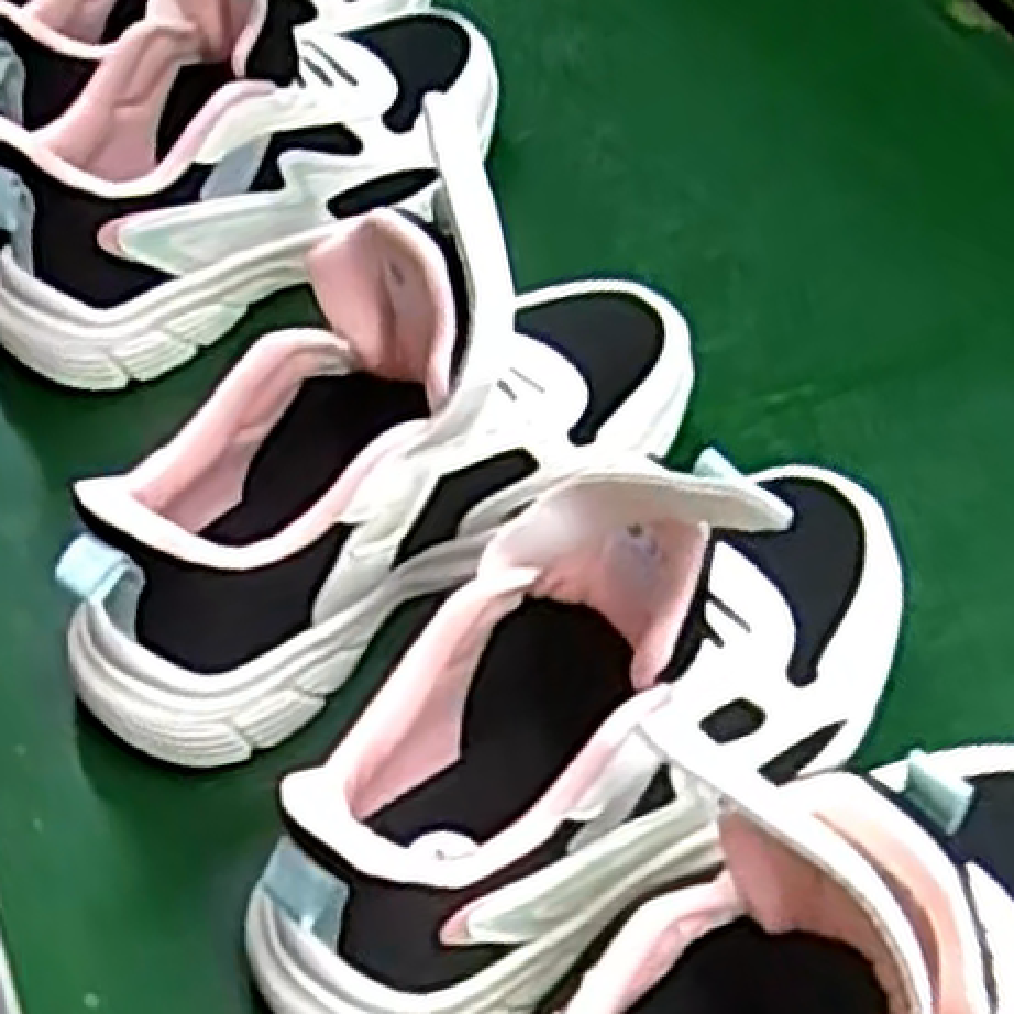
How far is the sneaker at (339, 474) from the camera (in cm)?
53.9
